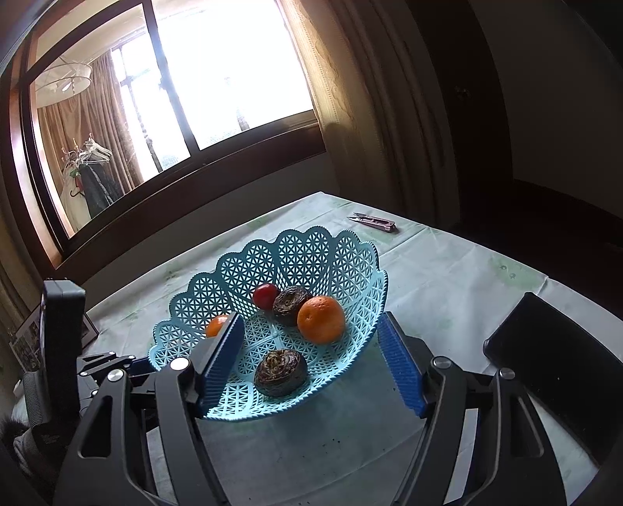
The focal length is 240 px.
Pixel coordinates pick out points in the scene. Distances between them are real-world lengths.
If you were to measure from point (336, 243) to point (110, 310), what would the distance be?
1.698 feet

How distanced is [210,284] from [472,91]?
1728mm

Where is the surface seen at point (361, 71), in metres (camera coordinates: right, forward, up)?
(0.159, 0.550, 0.556)

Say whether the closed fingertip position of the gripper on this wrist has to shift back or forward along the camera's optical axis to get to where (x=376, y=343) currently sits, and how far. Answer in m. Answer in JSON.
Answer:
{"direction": "forward", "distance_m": 0.044}

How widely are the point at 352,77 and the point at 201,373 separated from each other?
787 millimetres

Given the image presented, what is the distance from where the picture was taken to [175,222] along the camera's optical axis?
2.243 feet

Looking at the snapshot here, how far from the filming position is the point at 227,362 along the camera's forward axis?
89 millimetres

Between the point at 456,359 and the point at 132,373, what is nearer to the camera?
the point at 456,359

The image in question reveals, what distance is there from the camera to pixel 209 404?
0.066 meters

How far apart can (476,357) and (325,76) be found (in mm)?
863

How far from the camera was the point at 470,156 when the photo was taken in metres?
1.123

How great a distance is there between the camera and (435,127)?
3.042ft

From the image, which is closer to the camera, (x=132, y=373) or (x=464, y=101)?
(x=132, y=373)

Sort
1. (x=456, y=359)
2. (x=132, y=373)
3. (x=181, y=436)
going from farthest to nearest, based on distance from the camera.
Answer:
(x=132, y=373)
(x=456, y=359)
(x=181, y=436)

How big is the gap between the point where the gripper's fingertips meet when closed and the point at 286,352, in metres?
0.049

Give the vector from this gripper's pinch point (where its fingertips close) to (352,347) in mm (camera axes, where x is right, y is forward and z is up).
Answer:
(29, 25, -26)

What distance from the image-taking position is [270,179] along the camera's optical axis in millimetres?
759

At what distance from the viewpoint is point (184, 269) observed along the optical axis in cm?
43.0

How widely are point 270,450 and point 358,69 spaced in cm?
82.7

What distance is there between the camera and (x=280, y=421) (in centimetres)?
14.0

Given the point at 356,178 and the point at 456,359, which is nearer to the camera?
the point at 456,359

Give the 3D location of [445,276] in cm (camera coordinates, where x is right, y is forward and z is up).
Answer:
(13.3, 20.6, -2.0)

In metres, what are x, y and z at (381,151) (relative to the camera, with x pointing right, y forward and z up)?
(0.229, 0.681, 0.329)

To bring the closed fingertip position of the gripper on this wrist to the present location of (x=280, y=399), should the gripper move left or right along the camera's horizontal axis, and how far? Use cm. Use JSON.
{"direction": "left", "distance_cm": 2.0}

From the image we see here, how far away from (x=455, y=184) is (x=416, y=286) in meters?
1.242

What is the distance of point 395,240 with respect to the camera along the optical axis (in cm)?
28.9

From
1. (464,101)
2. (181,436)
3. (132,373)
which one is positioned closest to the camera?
(181,436)
